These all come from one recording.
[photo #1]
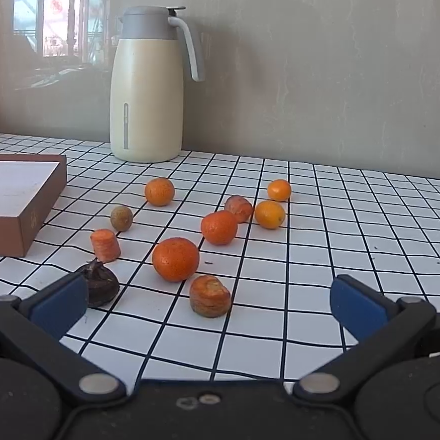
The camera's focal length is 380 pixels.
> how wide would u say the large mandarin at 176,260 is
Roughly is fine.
Around 4 cm
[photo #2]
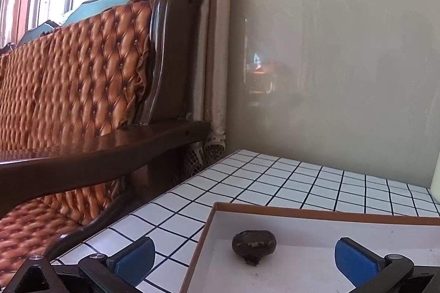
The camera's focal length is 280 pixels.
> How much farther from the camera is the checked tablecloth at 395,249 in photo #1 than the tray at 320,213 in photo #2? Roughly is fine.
12 cm
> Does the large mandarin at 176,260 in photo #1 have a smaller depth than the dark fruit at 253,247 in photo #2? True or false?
False
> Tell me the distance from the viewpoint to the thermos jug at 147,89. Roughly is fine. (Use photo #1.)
Around 61 cm
